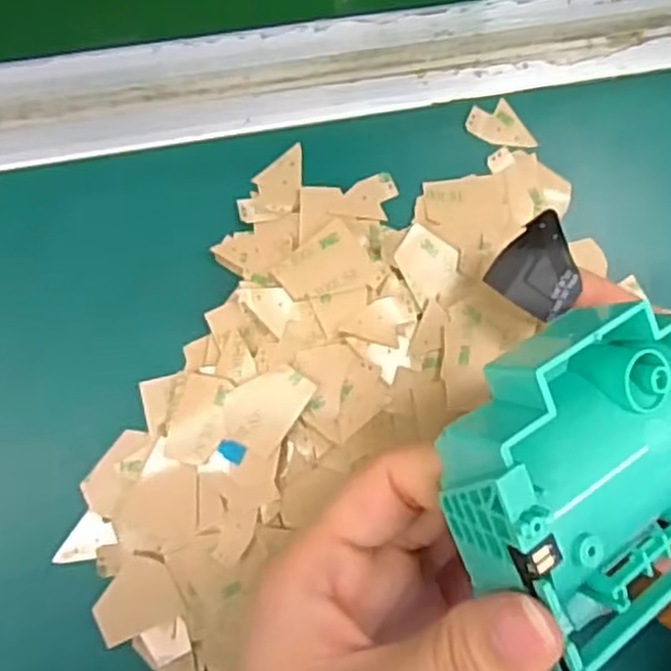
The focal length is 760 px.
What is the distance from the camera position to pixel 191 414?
0.864 feet

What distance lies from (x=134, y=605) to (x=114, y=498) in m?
0.035

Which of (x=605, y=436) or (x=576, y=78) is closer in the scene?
(x=605, y=436)

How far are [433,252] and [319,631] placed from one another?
0.130 m

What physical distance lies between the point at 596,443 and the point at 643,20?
188 millimetres

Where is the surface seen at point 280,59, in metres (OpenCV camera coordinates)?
(-0.019, -0.100, 0.271)

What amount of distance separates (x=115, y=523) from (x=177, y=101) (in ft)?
0.477

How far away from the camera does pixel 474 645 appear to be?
0.546ft

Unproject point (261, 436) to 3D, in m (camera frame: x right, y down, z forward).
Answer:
(-0.023, 0.032, 0.260)

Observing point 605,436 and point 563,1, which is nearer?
point 605,436

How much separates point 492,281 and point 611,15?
12.5cm

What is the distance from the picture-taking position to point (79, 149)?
273 mm

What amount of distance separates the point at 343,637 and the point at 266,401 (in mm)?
91

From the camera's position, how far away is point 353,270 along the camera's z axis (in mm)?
259

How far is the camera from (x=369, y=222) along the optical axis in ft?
0.880

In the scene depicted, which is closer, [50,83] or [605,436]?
[605,436]

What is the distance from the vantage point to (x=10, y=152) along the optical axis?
0.272 meters

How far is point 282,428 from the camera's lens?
25.8 cm

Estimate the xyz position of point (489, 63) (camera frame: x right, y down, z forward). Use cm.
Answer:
(5.8, -10.2, 27.4)

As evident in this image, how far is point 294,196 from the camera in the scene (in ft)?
0.881

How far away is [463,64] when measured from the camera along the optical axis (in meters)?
0.273
